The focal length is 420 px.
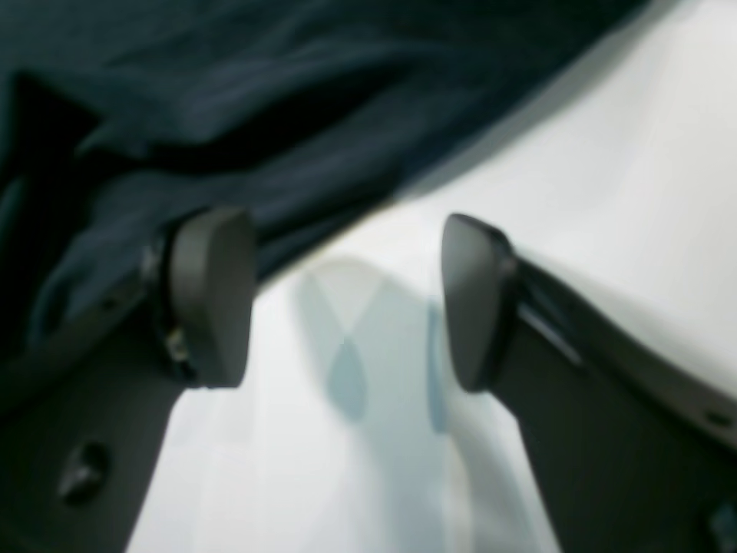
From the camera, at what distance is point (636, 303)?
124mm

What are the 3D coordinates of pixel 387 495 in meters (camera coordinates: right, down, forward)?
(0.005, 0.064, 0.122)

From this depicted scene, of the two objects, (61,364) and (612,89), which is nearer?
(61,364)

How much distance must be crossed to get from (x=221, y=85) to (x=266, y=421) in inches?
4.09

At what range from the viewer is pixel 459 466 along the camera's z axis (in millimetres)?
122

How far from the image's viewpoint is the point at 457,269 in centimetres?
10.2

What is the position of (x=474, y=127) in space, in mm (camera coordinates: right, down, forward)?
(30, -42, 122)

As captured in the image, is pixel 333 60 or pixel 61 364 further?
pixel 333 60

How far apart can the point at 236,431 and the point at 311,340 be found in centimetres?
3.7

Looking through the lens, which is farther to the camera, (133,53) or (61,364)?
(133,53)

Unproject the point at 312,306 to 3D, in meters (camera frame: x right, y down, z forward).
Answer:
(-0.018, 0.009, 0.131)

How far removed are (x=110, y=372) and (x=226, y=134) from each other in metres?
0.079

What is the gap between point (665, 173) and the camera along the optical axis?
0.128 meters

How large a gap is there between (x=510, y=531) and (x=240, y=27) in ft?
0.580

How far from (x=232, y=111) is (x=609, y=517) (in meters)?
0.125

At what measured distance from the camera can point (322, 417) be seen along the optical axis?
0.127m

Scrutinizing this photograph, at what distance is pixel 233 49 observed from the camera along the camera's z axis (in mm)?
135

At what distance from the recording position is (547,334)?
0.245 ft

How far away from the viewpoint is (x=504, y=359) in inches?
3.44

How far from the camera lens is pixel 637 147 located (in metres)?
0.130
